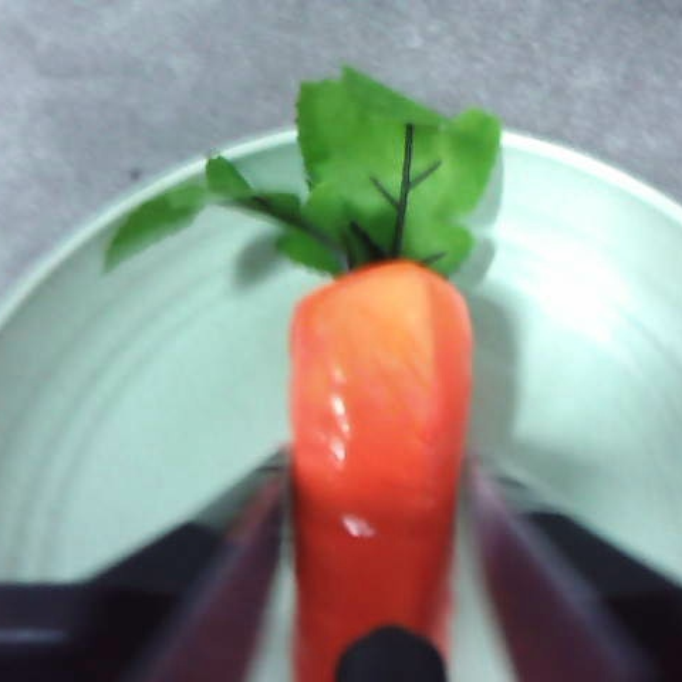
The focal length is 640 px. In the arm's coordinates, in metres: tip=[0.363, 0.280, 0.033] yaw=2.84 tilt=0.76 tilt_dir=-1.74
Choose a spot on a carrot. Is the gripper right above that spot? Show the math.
Carrot: pixel (377, 412)
Spot straight below the gripper: (380, 462)
Gap right in the image ≈ 0.002 m
Gap up in the image ≈ 0.005 m
Image right, in the arm's axes = (cos(yaw), sin(yaw)) = (cos(2.84), sin(2.84)) = (-0.955, 0.297)
Image up, in the arm's axes = (-sin(yaw), cos(yaw)) = (-0.297, -0.955)
Move = gap right × image right + gap up × image up = 0.002 × (-0.955, 0.297) + 0.005 × (-0.297, -0.955) = (-0.003, -0.004) m
New position = tip + move = (0.363, 0.280) + (-0.003, -0.004) = (0.360, 0.276) m
Distance to move = √((-0.003)² + (-0.004)²) = 0.005 m
Lined up (within 0.02 m)? 0.005 < 0.02, so yes
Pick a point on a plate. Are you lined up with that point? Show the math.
Plate: pixel (625, 357)
Spot straight below the gripper: (380, 462)
Gap right in the image ≈ 0.056 m
Gap up in the image ≈ 0.027 m
Image right, in the arm's axes = (cos(yaw), sin(yaw)) = (cos(2.84), sin(2.84)) = (-0.955, 0.297)
Image up, in the arm's axes = (-sin(yaw), cos(yaw)) = (-0.297, -0.955)
Move = gap right × image right + gap up × image up = 0.056 × (-0.955, 0.297) + 0.027 × (-0.297, -0.955) = (-0.061, -0.009) m
New position = tip + move = (0.363, 0.280) + (-0.061, -0.009) = (0.302, 0.271) m
Distance to move = √((-0.061)² + (-0.009)²) = 0.062 m
Lined up (within 0.02 m)? 0.062 ≥ 0.02, so no
